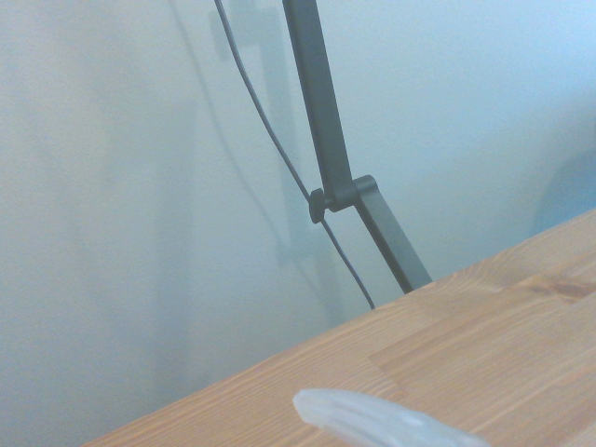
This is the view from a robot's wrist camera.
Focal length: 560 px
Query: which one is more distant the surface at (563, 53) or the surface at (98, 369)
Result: The surface at (563, 53)
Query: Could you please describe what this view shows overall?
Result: The view shows part of a wooden surface with a pale, plain wall behind it. A dark jointed arm with a knob at its joint stands against the wall, with a thin dark cable running nearby. A whitish, translucent piece pokes in from the bottom edge, and soft shadows fall on the wall.
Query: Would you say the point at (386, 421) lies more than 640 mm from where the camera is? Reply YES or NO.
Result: NO
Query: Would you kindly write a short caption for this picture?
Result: A dark jointed arm and a cable in front of a pale wall, beyond a wooden surface.
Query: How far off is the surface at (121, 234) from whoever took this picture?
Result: 676 mm
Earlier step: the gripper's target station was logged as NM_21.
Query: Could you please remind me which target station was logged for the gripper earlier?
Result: The target station logged earlier was NM_21.
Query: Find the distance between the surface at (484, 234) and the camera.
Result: 947 mm
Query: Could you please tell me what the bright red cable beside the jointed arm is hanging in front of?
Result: The cable is actually dark rather than bright red, and it hangs in front of a pale wall.
